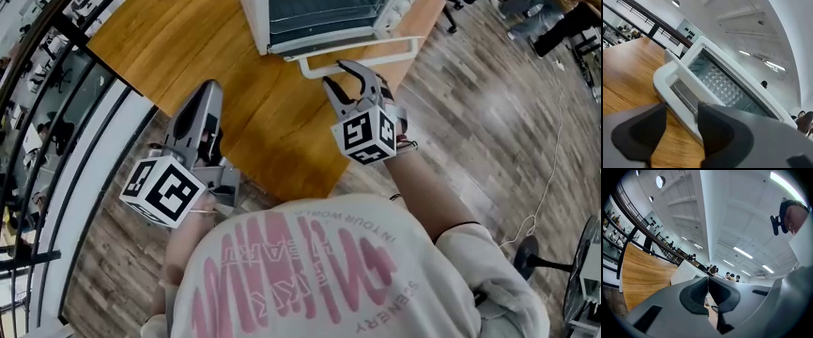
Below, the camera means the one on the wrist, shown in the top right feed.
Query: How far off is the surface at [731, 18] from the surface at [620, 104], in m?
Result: I get 5.667 m.
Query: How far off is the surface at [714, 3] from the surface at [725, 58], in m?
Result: I get 5.533 m.
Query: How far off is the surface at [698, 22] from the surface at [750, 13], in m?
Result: I get 3.379 m.
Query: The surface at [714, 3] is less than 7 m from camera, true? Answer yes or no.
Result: yes
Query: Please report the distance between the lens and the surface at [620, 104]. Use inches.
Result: Maybe 7.0 in.
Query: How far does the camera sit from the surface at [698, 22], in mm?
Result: About 5102 mm from the camera.
